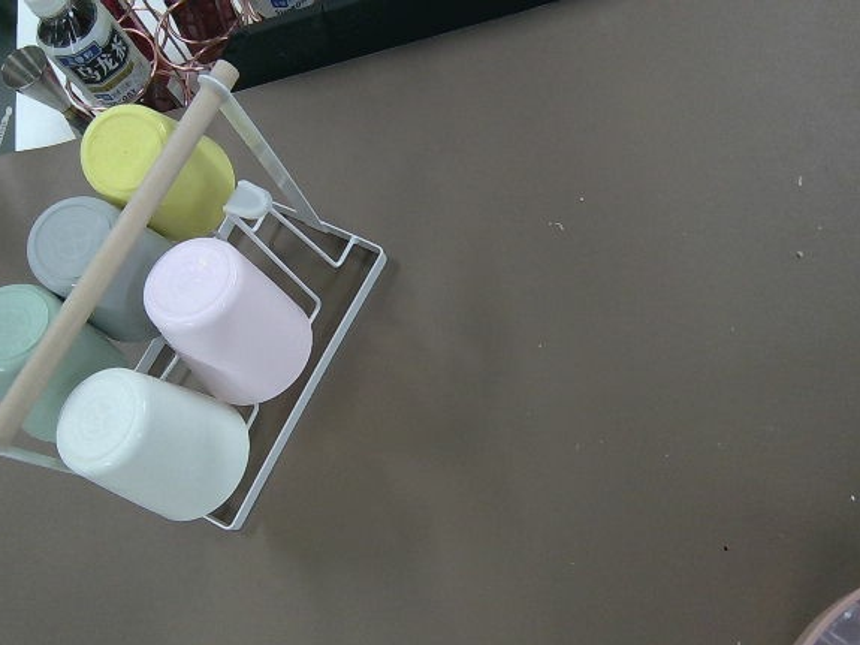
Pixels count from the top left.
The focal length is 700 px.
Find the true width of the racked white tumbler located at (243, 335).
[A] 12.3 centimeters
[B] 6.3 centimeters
B

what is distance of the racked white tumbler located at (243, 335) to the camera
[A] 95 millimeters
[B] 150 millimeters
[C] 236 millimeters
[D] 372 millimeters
D

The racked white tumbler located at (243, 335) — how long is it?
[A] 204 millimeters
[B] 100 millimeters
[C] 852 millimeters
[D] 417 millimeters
B

